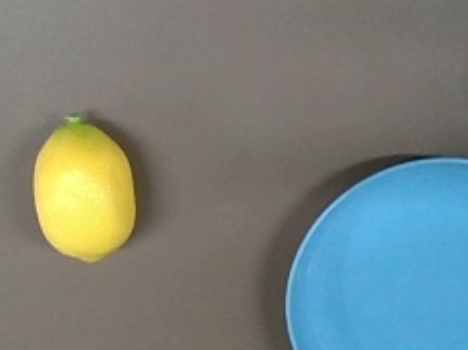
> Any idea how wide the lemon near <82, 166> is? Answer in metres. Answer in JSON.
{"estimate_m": 0.059}
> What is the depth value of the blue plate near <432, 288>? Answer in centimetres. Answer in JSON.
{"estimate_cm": 54.5}
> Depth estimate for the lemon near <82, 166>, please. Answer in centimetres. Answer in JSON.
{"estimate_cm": 46.9}
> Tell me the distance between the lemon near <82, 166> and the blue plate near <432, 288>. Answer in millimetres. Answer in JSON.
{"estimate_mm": 258}
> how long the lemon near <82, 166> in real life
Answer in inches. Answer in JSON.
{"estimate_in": 3.6}
